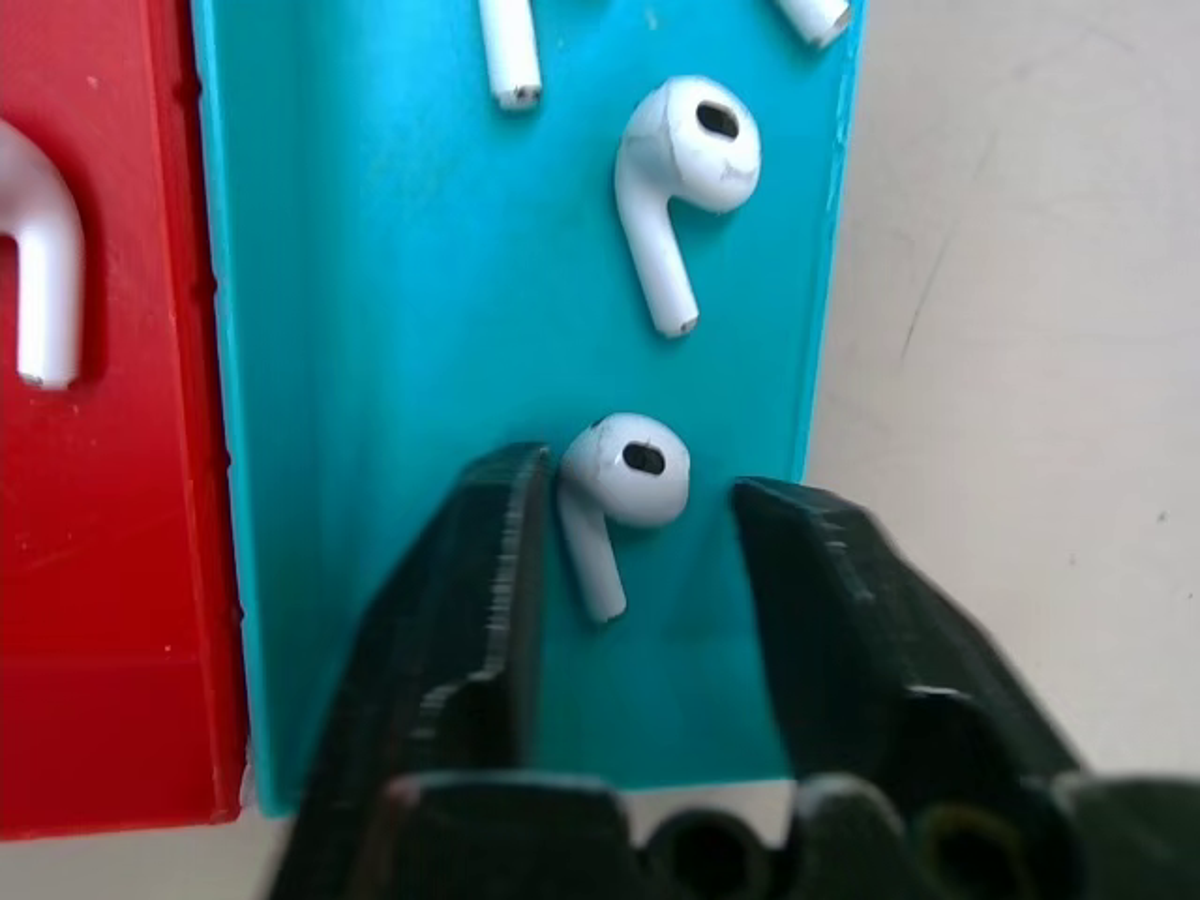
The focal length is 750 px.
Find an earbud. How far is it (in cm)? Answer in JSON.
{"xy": [627, 467], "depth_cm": 9.7}
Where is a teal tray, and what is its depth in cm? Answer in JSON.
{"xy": [432, 304], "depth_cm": 9.9}
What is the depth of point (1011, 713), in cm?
6.5
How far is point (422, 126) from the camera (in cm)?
9.8
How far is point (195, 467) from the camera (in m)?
0.083
